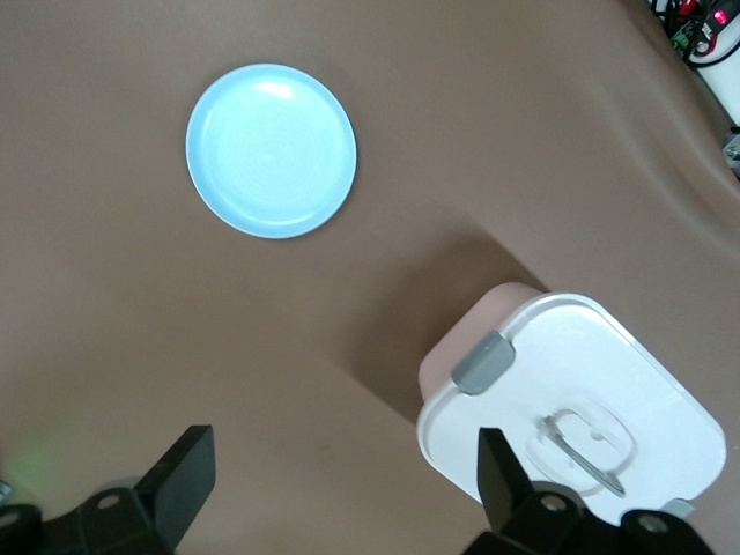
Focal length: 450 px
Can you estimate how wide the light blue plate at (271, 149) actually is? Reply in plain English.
Close to 18.6cm.
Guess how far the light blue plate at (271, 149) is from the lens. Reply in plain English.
Looks like 50.5cm.
